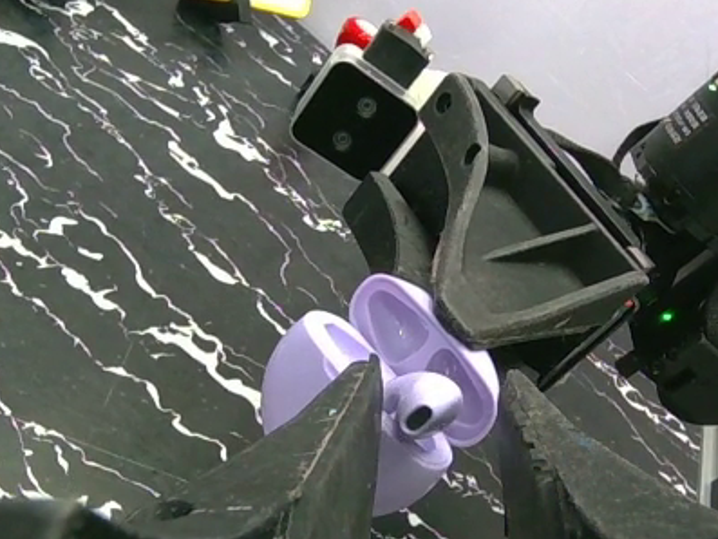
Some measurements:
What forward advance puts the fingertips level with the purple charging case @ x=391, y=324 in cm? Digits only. 2.0
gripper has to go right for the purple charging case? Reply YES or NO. NO
